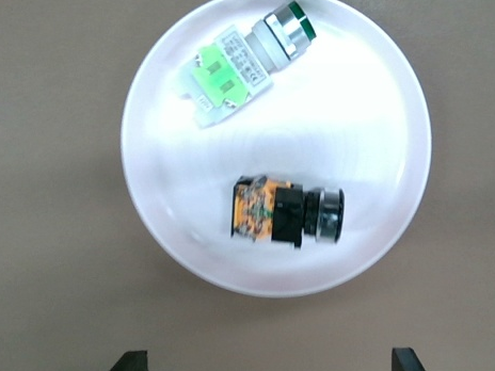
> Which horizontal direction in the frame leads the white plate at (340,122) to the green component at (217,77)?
Left.
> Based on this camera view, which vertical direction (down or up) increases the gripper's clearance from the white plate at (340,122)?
Down.
